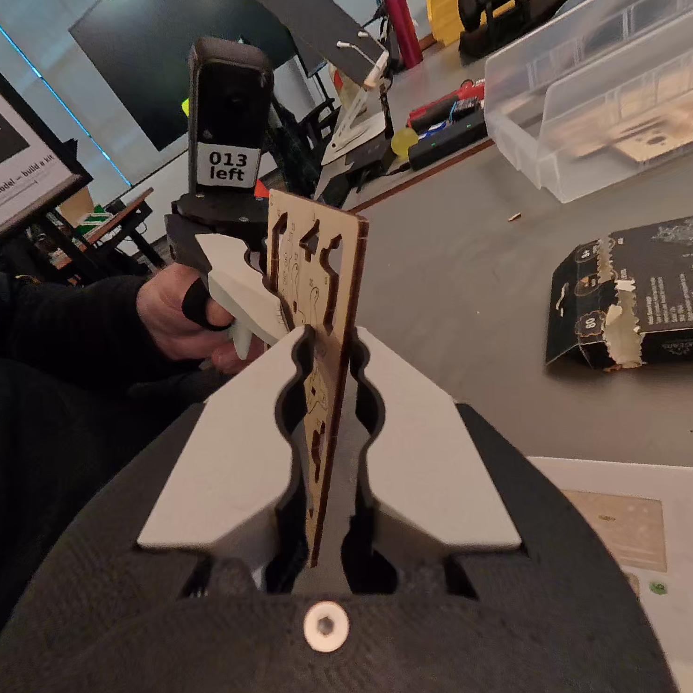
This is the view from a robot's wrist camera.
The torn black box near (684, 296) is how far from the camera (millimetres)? 202 mm.
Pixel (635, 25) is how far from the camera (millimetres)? 428 mm.
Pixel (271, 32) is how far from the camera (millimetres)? 2990 mm.
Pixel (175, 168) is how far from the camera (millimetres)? 4814 mm.
